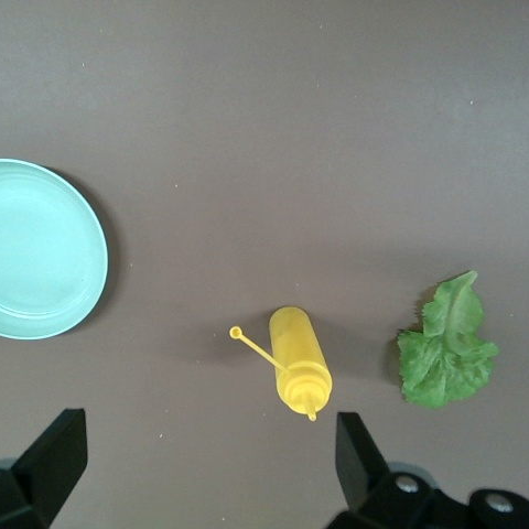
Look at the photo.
> does the gripper need to shift left to line up with the lettuce
(yes/no)
no
> gripper pushed 10 cm where it points... still short of the lettuce? (yes/no)
yes
